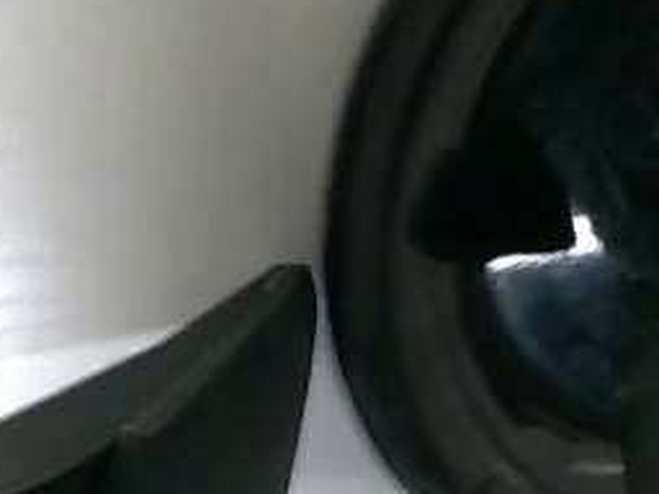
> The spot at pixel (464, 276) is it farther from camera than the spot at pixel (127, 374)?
yes
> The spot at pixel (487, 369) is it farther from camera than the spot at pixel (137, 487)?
yes
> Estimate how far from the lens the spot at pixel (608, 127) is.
around 0.136 m
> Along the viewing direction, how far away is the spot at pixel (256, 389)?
around 0.119 m
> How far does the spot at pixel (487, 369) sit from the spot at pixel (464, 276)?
around 0.016 m
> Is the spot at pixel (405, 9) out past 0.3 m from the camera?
no
